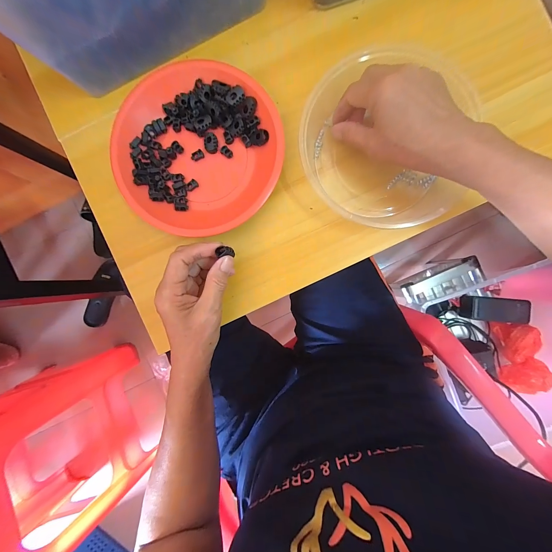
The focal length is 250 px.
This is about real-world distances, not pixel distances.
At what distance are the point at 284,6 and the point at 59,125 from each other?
0.319 metres

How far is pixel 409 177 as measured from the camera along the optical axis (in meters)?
0.302

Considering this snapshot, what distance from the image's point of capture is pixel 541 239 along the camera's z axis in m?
0.235

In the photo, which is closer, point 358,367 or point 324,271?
point 324,271

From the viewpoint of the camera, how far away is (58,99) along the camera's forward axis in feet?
1.083

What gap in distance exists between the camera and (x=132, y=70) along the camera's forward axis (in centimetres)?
30.8

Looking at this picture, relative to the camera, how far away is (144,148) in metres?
0.303

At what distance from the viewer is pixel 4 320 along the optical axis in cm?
85.0

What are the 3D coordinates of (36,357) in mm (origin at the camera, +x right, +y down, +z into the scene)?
(-828, 284, 873)

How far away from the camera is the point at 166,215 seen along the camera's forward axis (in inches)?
11.78

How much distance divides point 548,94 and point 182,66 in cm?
42.1

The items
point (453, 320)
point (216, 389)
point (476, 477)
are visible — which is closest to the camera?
point (476, 477)

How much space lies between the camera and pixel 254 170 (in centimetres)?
30.6

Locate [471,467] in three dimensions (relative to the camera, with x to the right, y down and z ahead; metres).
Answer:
(0.184, 0.180, 0.237)

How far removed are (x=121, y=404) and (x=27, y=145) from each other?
702 mm

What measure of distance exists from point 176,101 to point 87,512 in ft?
2.874

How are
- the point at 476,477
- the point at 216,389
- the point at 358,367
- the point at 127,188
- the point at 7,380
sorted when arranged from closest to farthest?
the point at 476,477 < the point at 127,188 < the point at 358,367 < the point at 216,389 < the point at 7,380

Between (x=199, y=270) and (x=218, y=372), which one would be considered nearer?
(x=199, y=270)

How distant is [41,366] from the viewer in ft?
2.891

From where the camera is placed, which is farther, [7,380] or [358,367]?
[7,380]

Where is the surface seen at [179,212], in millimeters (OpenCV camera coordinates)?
(-116, -77, 305)

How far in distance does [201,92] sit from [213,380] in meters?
0.405

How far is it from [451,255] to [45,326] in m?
1.375
